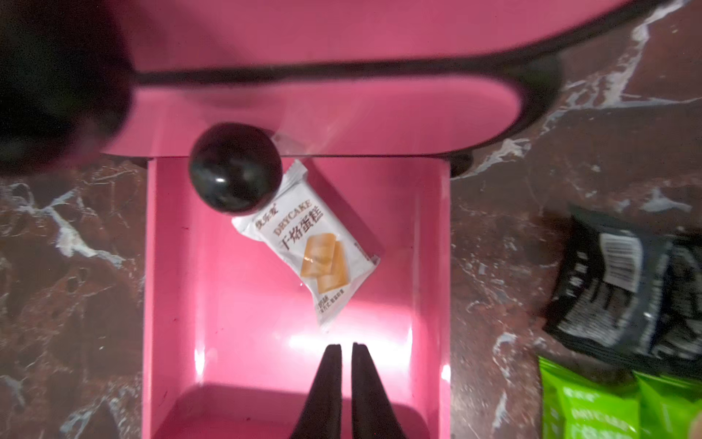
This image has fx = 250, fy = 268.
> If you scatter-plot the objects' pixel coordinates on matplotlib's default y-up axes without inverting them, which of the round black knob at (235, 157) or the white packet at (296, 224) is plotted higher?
The white packet.
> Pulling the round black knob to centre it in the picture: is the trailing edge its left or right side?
Left.
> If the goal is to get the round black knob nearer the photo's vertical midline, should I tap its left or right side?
Left.
